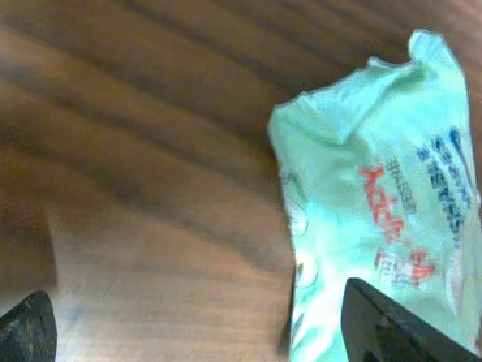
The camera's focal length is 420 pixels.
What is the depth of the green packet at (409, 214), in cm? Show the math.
Actual size ≈ 5.7 cm
Edges: (291, 224), (477, 209)
Size in the image = √((477 - 291)² + (224 - 209)²) = 187 px
Depth = focal length × actual size / size in the image = 420 × 5.7 / 187 = 12.8 cm
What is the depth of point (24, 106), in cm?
9.7
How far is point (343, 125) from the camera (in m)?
0.12
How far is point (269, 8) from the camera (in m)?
0.12
